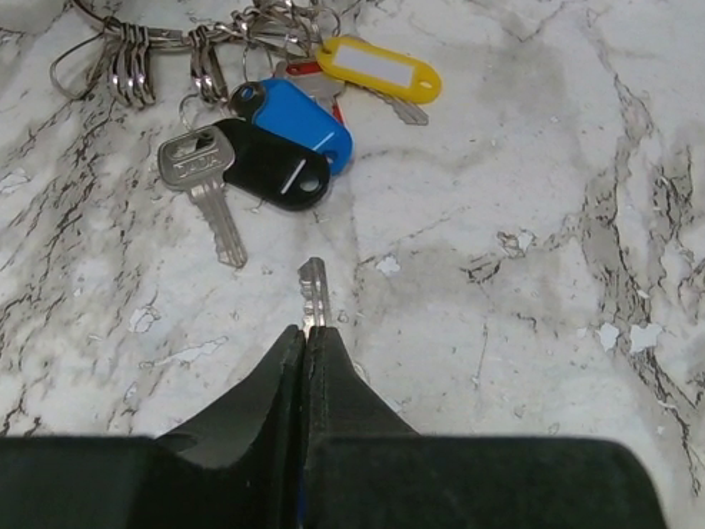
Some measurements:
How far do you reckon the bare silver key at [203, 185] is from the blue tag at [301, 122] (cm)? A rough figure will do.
Just about 4 centimeters.

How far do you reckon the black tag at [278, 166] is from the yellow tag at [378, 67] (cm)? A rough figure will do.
Just about 6 centimeters.

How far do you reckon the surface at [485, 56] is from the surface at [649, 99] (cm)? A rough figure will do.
Just about 7 centimeters.

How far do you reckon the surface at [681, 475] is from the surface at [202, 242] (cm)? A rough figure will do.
Just about 15 centimeters.

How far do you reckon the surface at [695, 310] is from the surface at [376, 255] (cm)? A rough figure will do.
Just about 10 centimeters.

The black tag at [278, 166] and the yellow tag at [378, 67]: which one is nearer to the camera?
The black tag is closest.

